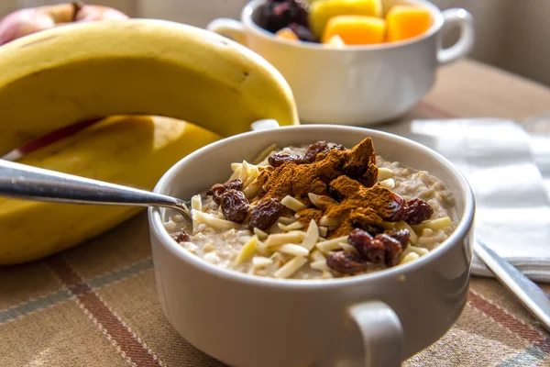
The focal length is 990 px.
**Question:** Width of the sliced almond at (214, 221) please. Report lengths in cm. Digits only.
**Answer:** 0.4

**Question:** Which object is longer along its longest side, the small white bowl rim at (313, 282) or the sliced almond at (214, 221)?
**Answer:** small white bowl rim

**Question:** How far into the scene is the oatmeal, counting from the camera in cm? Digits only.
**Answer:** 37.5

